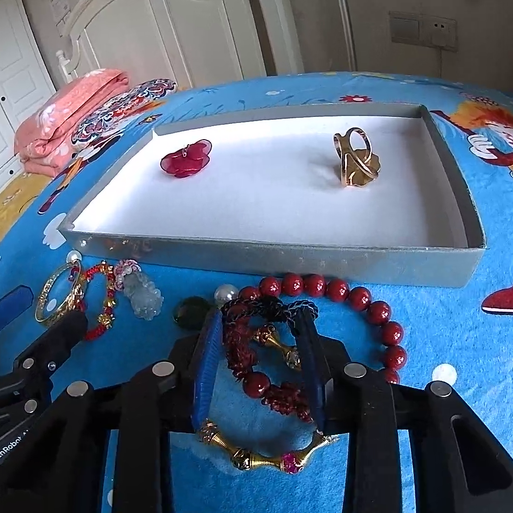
If the lens is focused on the red flower clip, should I tell the photographer to turn the focus nearer or farther to sharpen the pale jade pendant?
nearer
Which would a tape measure from the camera show a smaller reading for, the pale jade pendant or the red flower clip?
the pale jade pendant
If the robot must leave behind whichever item appears nearer the top of the photo, which of the red flower clip or the pale jade pendant does it take?
the pale jade pendant
If you swept your eyes up from the bottom edge of the picture, which of the red flower clip or the pale jade pendant would you come to first?
the pale jade pendant
